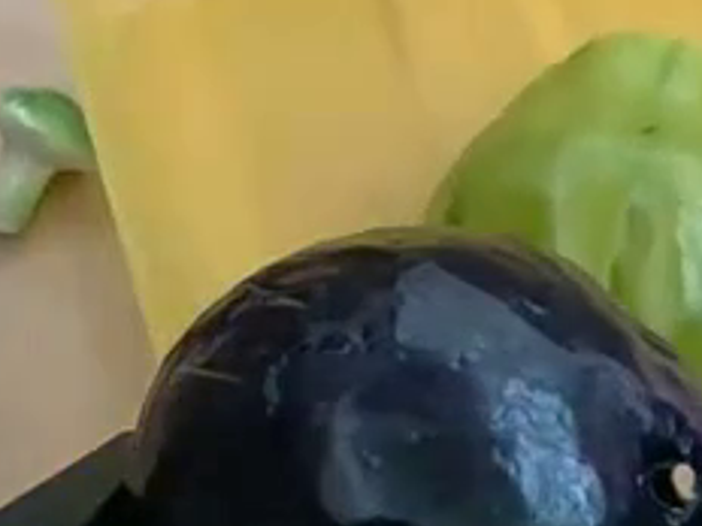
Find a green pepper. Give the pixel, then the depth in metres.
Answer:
(627, 198), 0.188 metres

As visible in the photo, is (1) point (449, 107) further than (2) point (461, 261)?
Yes

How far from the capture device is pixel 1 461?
0.728 ft

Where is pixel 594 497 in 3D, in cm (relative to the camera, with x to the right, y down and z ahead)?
(2.0, 1.9, 8.0)

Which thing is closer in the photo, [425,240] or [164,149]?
[425,240]

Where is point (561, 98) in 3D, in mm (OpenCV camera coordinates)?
(43, -34, 205)

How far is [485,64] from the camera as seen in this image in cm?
27.2

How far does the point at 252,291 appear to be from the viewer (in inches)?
3.79

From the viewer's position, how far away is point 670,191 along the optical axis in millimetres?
185

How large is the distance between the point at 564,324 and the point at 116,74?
0.210 meters

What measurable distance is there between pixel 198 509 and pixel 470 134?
0.191 metres

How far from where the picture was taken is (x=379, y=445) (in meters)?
0.080

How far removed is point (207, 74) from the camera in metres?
0.273

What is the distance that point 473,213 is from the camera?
20.0 centimetres

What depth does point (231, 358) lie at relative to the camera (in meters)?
0.089

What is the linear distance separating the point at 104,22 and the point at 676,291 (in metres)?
0.181
